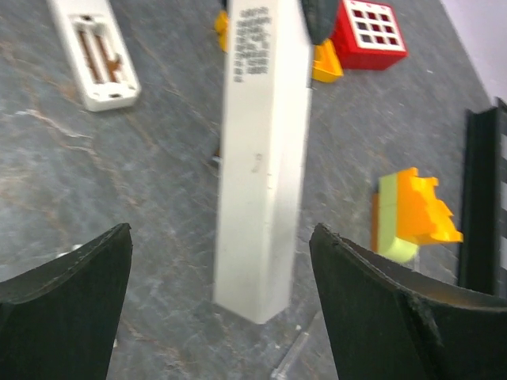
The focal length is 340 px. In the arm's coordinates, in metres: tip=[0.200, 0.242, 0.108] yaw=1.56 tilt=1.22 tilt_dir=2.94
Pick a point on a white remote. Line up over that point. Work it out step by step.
White remote: at (263, 158)
Going straight down, the gripper lands at: (221, 229)
Gap right in the picture ~ 0.003 m
Gap up in the picture ~ 0.024 m
Picture right, in the arm's axes = (cos(yaw), sin(yaw)) = (cos(1.56), sin(1.56)) = (0.011, 1.000)
Picture up, in the arm's axes = (-sin(yaw), cos(yaw)) = (-1.000, 0.011)
Move = gap right * picture right + gap up * picture up = 0.003 * (0.011, 1.000) + 0.024 * (-1.000, 0.011) = (-0.024, 0.003) m
Target = tip + move = (0.200, 0.242) + (-0.024, 0.003) = (0.176, 0.245) m
Distance to move = sqrt((-0.024)**2 + 0.003**2) = 0.024 m
Lined up before moving (within 0.02 m)? 0.024 >= 0.02, so no
